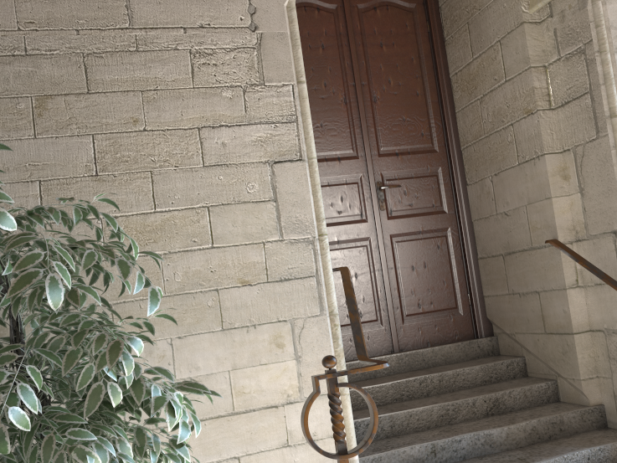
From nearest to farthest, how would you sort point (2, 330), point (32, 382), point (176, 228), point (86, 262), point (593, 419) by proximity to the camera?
point (32, 382)
point (86, 262)
point (2, 330)
point (176, 228)
point (593, 419)

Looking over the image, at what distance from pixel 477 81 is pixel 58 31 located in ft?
7.13

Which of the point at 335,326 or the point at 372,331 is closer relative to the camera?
the point at 335,326

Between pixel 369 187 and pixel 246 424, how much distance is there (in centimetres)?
180

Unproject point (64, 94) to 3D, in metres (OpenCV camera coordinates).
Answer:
(-0.78, -0.44, 2.41)

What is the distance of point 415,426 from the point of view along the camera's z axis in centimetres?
324

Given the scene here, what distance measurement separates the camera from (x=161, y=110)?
8.15 ft

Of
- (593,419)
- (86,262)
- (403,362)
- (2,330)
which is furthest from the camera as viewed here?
(403,362)

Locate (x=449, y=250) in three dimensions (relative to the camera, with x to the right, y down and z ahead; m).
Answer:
(0.77, 0.11, 4.01)

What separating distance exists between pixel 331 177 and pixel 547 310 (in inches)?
50.3

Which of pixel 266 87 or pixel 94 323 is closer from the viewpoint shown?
pixel 94 323

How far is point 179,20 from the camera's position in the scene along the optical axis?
254 cm

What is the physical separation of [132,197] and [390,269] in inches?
71.0

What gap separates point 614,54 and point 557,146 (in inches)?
19.2

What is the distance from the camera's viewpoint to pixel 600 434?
10.1 feet

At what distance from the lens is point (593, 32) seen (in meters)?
3.03

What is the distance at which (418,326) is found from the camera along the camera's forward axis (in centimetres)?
390

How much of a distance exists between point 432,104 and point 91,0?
2.12 m

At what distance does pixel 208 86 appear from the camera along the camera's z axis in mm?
2535

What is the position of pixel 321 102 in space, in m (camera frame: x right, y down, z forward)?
(0.07, -0.68, 3.91)

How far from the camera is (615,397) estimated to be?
313 cm

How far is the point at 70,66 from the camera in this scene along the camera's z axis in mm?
2428

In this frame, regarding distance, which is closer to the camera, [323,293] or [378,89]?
[323,293]
